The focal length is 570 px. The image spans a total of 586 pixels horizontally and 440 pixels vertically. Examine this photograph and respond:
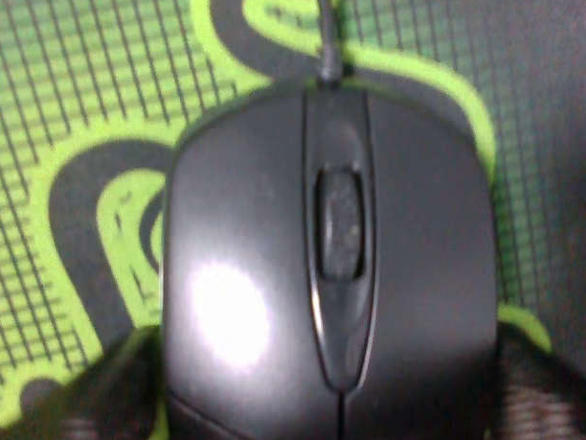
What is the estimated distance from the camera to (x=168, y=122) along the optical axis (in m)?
0.11

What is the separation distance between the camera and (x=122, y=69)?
0.359 ft

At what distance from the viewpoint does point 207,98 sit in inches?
4.42

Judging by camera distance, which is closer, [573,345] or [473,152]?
[473,152]

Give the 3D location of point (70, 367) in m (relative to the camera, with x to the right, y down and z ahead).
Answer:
(-0.046, 0.031, 0.121)

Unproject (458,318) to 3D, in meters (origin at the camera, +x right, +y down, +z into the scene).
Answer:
(0.027, 0.016, 0.096)

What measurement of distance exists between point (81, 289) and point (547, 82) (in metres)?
0.10

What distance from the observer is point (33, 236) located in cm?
11.4

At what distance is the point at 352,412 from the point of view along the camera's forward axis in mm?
92

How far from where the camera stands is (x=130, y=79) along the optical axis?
0.11m

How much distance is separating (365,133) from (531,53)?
45 mm

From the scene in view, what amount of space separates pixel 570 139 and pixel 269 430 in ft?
0.28

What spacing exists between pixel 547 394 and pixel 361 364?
0.03 m

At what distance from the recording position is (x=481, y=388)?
98mm

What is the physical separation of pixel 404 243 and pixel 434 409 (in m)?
0.03

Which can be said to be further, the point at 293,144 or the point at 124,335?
the point at 124,335

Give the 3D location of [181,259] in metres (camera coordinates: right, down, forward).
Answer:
(-0.018, 0.006, 0.095)

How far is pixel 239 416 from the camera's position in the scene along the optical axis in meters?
0.09

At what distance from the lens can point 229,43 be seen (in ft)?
0.36

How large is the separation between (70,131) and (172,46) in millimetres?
25

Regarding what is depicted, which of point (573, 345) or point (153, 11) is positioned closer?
point (153, 11)
